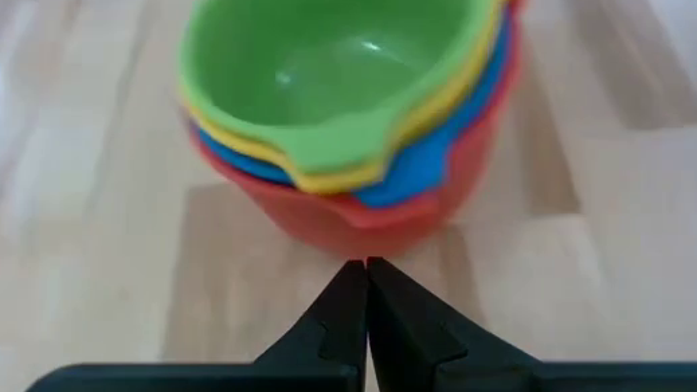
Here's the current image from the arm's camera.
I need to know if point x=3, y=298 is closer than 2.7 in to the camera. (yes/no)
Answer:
No
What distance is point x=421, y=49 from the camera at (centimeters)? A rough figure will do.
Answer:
13 cm
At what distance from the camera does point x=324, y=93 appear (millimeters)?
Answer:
133 mm
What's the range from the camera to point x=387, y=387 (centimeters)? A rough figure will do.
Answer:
8 cm
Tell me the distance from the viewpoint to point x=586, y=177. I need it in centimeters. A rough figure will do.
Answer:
14 cm
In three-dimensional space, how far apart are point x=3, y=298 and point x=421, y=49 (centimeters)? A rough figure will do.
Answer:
17 cm
